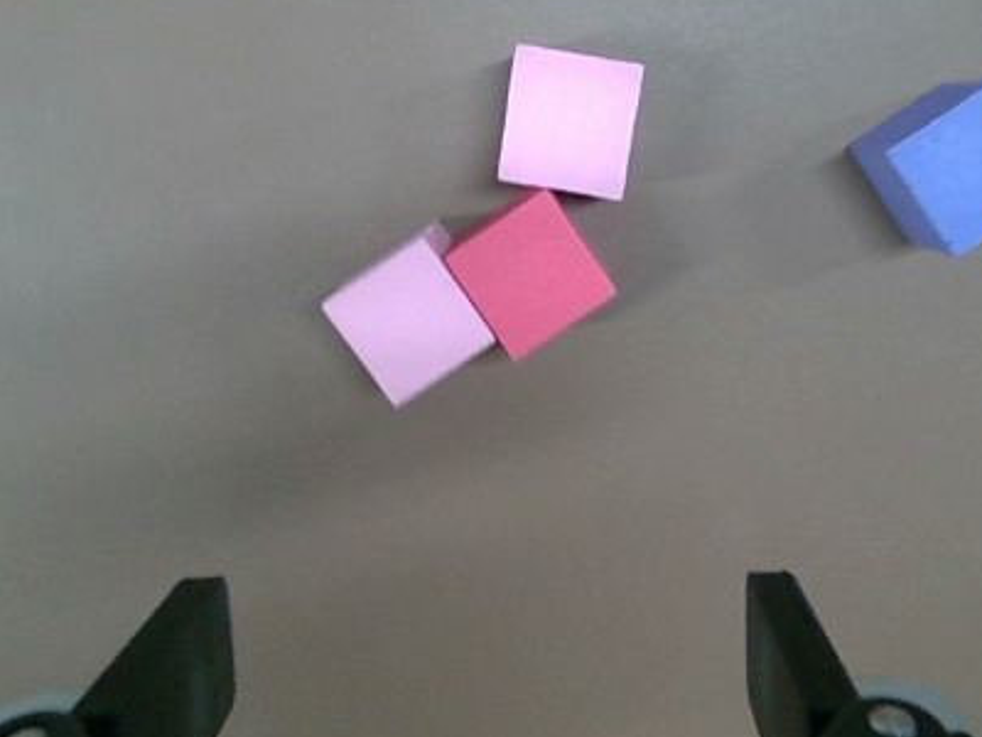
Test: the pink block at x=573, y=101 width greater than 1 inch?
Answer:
Yes
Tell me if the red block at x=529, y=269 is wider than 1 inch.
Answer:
Yes
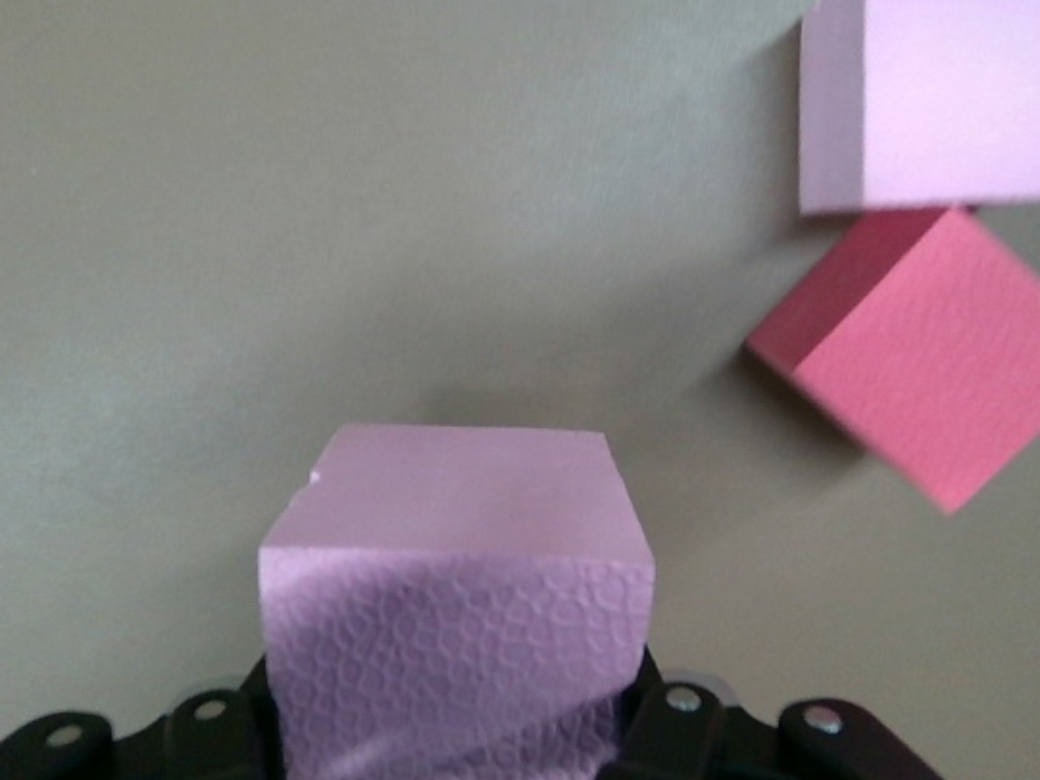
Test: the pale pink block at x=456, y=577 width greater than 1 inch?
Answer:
Yes
